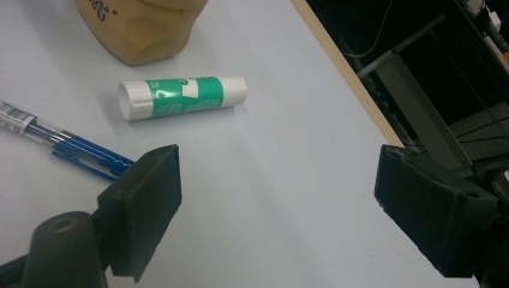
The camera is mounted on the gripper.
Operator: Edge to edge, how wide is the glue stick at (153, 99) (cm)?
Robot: 2.2 cm
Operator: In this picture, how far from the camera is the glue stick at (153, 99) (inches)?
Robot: 6.6 in
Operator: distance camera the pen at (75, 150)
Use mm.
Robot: 143 mm
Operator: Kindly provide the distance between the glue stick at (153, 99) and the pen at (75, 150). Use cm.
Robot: 5.3 cm
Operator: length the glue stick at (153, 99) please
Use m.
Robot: 0.096 m
